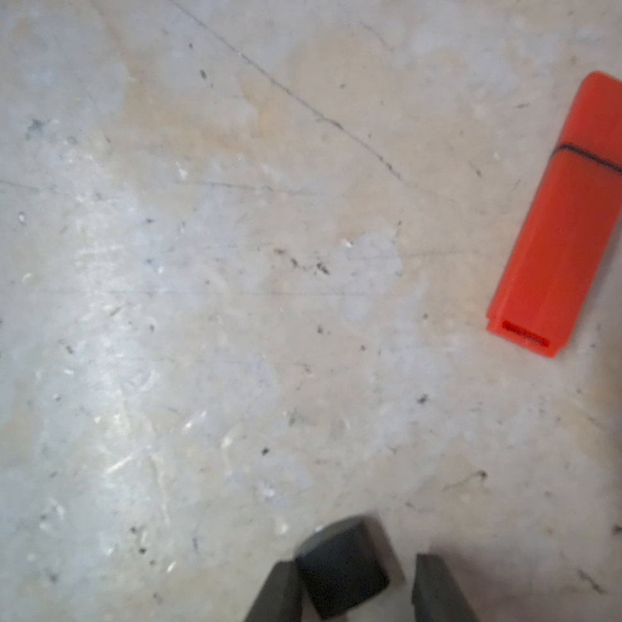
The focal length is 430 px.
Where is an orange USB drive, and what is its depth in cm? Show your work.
Pixel: (613, 115)
Edge pixels: (534, 198), (612, 230)
Apparent size = √((612 − 534)² + (230 − 198)²) = 84 px
True size ≈ 1.8 cm
Depth = focal length × true size / apparent size = 430 × 1.8 / 84 = 9.2 cm
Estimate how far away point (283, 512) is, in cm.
10.1
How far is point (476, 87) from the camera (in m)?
0.100
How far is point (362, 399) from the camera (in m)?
0.101
